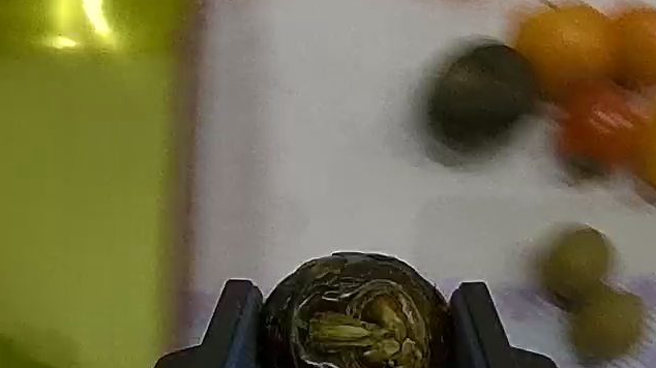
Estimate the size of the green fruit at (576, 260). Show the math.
True size ≈ 2.5 cm
Endpoints: (552, 297), (597, 230)
Apparent size = √((597 - 552)² + (297 - 230)²) = 81 px
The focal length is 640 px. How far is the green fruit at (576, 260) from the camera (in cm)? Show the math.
Depth = focal length · true size / apparent size = 640 · 2.5 / 81 = 19.8 cm
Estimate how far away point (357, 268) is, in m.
0.117
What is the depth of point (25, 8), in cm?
23.9
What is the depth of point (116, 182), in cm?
20.7
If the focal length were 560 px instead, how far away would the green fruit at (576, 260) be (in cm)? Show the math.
Depth = focal length · true size / apparent size = 560 · 2.5 / 81 = 17.3 cm
